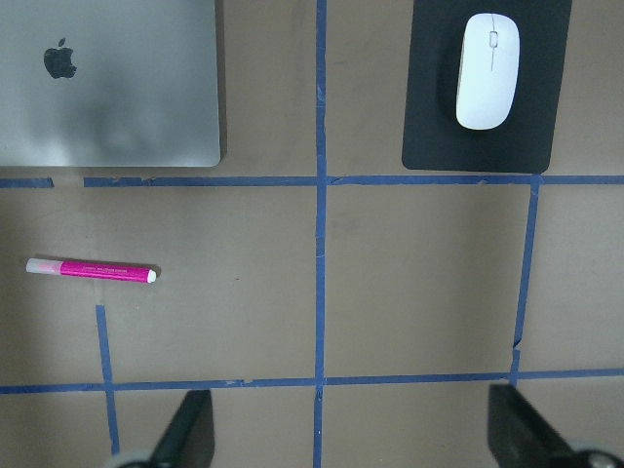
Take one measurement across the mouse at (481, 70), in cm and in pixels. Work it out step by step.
True size ~ 6.0 cm
Edges: (459, 68), (517, 74)
Size in pixels = sqrt((517 - 459)**2 + (74 - 68)**2) = 58 px
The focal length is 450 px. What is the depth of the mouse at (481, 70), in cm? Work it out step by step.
Depth = focal length * true size / size in pixels = 450 * 6.0 / 58 = 46.6 cm
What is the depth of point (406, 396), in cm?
55.6
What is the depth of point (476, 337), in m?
0.544
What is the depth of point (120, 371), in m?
0.529
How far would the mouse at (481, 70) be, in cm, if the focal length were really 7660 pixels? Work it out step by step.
Depth = focal length * true size / size in pixels = 7660 * 6.0 / 58 = 792.4 cm
